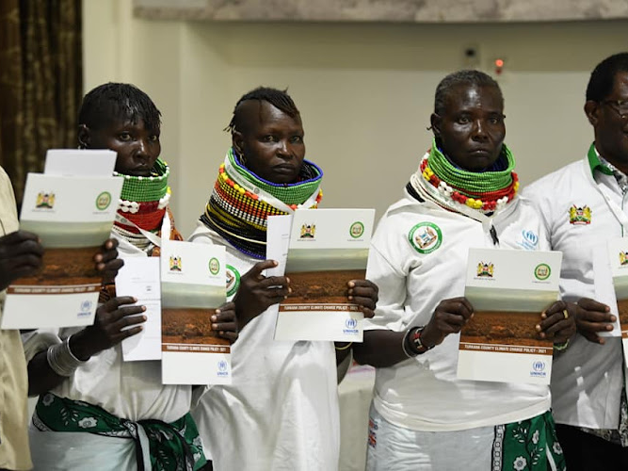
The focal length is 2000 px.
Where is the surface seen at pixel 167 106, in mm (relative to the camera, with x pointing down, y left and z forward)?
(-750, 857, 11650)

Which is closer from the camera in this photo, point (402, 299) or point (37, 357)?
point (37, 357)

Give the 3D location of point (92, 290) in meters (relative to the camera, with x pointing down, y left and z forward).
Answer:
(0.13, 0.52, 4.68)

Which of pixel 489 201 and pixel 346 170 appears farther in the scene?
pixel 346 170

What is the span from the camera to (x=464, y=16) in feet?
35.6

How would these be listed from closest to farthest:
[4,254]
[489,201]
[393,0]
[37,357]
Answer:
[4,254]
[37,357]
[489,201]
[393,0]

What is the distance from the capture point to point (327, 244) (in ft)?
18.2

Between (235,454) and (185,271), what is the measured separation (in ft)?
2.37

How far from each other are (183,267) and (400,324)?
3.84 ft

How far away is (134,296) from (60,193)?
2.31ft

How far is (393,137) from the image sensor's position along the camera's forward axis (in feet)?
39.6

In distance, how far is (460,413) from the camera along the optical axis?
5999mm

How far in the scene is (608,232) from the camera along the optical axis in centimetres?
644

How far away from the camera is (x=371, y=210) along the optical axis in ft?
18.1

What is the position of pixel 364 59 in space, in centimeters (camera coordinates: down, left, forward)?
(-107, -31, 1212)

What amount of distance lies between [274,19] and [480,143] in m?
5.40

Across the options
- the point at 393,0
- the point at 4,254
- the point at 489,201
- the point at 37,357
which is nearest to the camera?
the point at 4,254

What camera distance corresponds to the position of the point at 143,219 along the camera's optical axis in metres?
5.26

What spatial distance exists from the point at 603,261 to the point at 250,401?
3.86 ft

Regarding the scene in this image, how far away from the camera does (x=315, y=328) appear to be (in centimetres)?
557

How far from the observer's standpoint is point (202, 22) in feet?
38.8

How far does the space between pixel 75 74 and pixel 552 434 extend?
573cm

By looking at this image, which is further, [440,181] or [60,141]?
[60,141]
